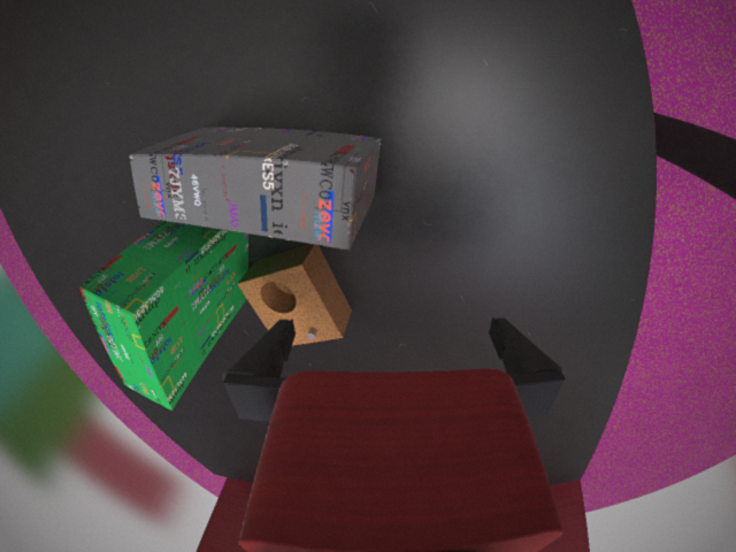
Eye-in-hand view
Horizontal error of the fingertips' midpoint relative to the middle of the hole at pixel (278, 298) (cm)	8.3
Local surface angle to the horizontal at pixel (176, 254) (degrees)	90
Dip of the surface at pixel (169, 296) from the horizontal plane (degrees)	90
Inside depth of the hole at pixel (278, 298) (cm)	2.2
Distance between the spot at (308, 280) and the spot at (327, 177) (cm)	9.1
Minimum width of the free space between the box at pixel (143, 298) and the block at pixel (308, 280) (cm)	0.6
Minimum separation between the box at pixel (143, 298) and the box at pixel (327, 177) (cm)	1.5
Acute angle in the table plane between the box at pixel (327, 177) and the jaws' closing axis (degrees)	7
